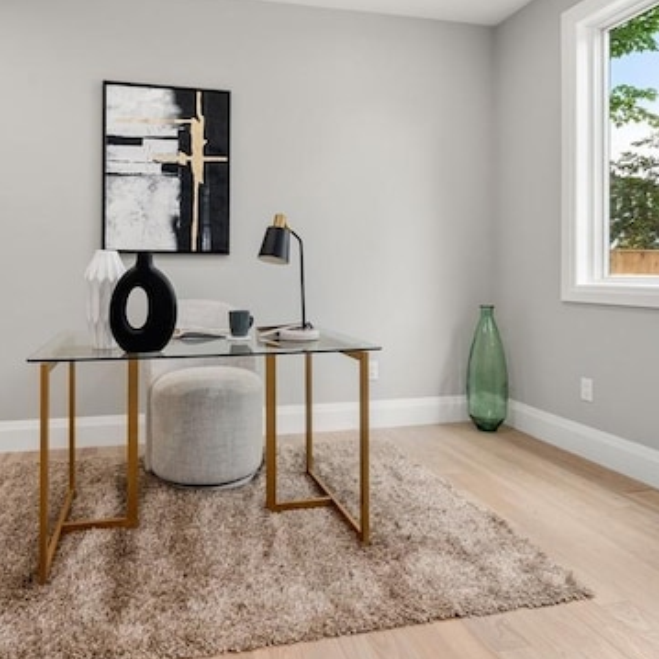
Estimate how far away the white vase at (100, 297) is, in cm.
192.9
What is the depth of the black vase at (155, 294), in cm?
186.9
